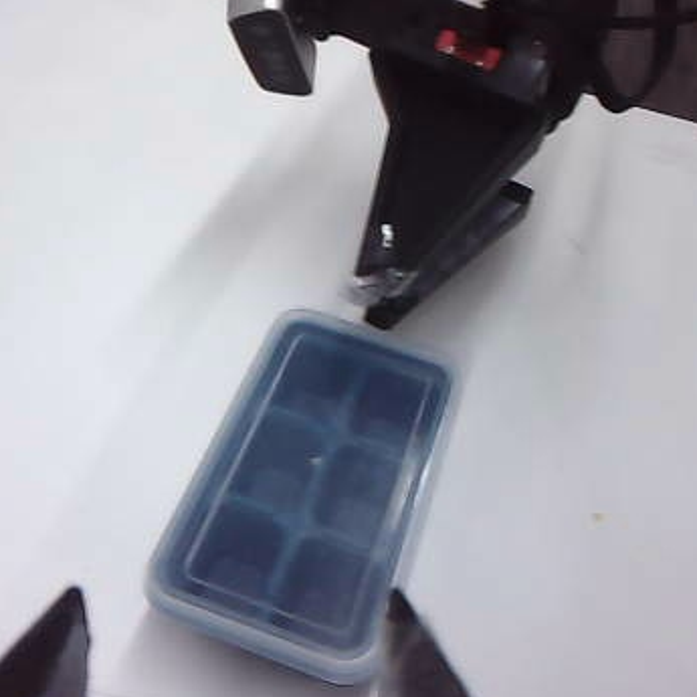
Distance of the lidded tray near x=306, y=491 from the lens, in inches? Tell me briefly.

The estimated depth of the lidded tray near x=306, y=491 from the camera is 11.2in.

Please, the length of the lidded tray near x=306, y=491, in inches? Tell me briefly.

The longest visible dimension of the lidded tray near x=306, y=491 is 4.2in.

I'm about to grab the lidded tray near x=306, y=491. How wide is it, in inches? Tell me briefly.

The lidded tray near x=306, y=491 is approximately 2.6in in width.

